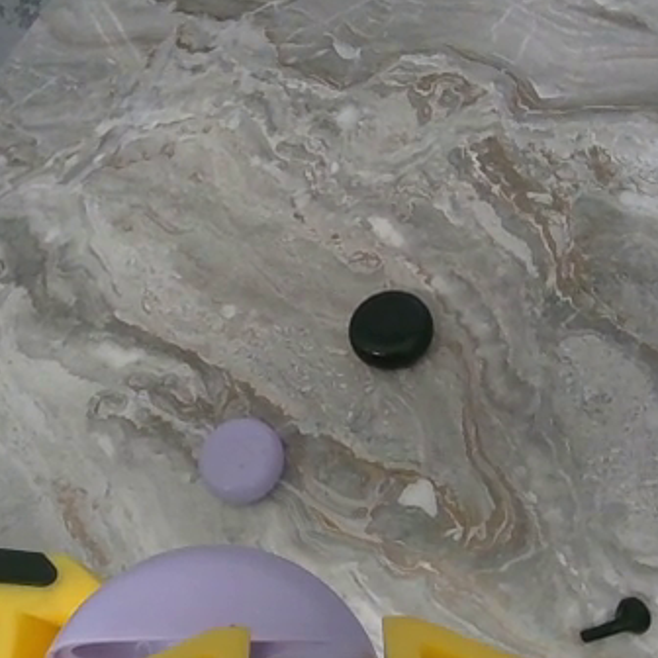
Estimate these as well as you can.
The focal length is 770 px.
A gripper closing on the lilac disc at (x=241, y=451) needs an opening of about 0.05 m.
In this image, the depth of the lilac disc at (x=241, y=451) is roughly 0.43 m.
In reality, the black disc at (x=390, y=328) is 0.05 m wide.
